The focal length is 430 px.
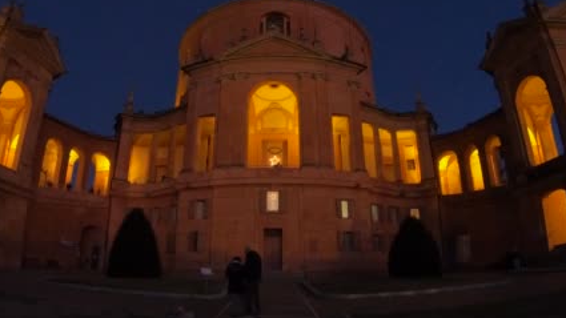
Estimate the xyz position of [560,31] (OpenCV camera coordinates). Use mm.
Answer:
(19221, -8896, 30092)

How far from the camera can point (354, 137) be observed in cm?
3504

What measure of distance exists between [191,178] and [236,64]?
34.0ft

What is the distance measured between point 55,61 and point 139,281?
81.1 feet

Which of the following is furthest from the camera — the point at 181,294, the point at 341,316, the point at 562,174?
the point at 562,174

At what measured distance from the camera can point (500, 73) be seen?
114 ft

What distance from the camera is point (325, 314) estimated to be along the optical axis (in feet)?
44.4

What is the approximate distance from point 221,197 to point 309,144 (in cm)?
784

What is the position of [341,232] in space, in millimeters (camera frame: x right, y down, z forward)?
(4243, 5313, 31432)

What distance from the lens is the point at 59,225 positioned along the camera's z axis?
38310 mm

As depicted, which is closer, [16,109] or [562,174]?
[562,174]

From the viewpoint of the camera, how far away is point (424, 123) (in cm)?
4222

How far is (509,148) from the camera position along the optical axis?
36.9 meters

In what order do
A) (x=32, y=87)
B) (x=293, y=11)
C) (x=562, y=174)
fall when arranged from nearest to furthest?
(x=562, y=174), (x=32, y=87), (x=293, y=11)

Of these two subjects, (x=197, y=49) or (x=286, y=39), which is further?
(x=197, y=49)

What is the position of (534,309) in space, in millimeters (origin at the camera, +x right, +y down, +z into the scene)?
(4912, 2935, 8582)

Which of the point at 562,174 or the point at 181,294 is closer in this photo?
the point at 181,294

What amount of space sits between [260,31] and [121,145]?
700 inches

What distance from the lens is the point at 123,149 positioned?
132 ft

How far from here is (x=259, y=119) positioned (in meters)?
41.0

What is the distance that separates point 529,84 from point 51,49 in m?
39.0

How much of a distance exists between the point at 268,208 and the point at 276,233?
189 centimetres

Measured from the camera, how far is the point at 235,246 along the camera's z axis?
30.1 m
